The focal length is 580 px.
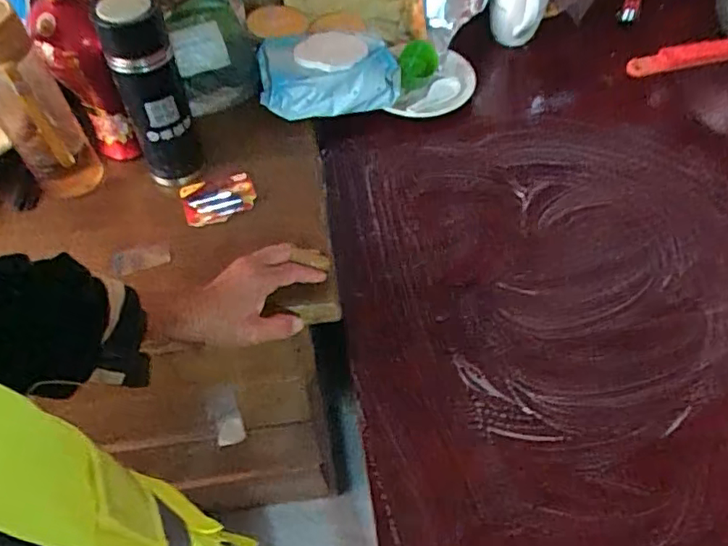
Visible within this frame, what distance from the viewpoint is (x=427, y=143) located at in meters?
0.77

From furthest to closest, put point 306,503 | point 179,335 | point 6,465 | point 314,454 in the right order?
point 306,503 → point 314,454 → point 179,335 → point 6,465

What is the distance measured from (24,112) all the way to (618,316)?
64.8cm

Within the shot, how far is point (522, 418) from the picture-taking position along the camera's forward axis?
1.785ft

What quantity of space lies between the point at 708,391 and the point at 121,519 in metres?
0.52

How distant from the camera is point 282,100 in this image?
748 millimetres

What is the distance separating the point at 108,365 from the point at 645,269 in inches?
21.95

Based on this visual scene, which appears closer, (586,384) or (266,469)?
(586,384)

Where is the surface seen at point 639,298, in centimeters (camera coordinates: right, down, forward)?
(29.5, 2.7, 61.8)

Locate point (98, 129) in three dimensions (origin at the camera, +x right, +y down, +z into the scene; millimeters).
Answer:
(-321, -174, 700)

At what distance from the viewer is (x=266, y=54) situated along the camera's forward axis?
760 mm

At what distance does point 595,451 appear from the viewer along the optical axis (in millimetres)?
520

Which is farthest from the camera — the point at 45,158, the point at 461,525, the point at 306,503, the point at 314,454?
the point at 306,503

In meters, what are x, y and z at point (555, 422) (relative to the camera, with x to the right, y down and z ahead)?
(0.179, 0.140, 0.543)

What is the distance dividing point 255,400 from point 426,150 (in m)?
0.40

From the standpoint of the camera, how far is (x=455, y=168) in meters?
0.76

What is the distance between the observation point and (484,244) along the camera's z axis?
26.43 inches

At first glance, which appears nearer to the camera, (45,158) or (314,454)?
(45,158)

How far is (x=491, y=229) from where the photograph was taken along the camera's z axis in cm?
68.4

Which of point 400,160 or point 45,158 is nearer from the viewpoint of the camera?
point 45,158

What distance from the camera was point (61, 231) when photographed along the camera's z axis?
687 mm

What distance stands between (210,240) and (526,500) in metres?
0.42

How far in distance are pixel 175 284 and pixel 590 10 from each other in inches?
32.05
